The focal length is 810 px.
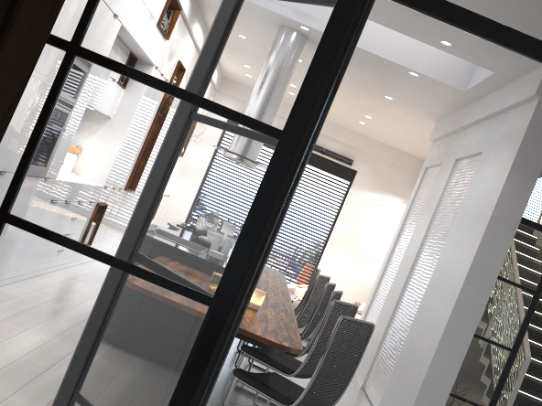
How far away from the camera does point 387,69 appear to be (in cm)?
892

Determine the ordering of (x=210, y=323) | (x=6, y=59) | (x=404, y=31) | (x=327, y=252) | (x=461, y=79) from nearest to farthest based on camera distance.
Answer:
(x=6, y=59)
(x=210, y=323)
(x=404, y=31)
(x=461, y=79)
(x=327, y=252)

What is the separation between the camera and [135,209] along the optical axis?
2.31 meters

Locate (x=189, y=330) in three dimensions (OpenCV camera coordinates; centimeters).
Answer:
(-23, 36, 230)

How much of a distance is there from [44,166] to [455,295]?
15.9 ft

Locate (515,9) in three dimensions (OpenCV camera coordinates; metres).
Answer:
(0.70, -0.56, 2.31)

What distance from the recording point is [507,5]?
7.60 feet

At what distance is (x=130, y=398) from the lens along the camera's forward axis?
90.6 inches

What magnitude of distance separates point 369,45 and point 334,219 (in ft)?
22.3

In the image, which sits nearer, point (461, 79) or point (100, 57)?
point (100, 57)

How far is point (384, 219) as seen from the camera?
585 inches

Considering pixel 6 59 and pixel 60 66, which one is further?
pixel 60 66

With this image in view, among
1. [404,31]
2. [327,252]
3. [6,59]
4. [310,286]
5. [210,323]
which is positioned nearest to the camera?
[6,59]

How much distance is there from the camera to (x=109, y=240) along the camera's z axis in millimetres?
2307

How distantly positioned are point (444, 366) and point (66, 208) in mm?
4783

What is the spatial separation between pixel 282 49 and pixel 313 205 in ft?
42.5

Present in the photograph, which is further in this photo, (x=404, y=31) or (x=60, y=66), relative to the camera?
(x=404, y=31)

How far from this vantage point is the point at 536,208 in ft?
21.9

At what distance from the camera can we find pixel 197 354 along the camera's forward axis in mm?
2293

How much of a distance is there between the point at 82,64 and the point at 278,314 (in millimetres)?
3330

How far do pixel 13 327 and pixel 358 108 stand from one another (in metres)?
10.3

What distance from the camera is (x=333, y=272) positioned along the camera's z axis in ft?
48.7

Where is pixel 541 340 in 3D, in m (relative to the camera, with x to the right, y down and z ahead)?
(3.24, 1.65, 9.68)
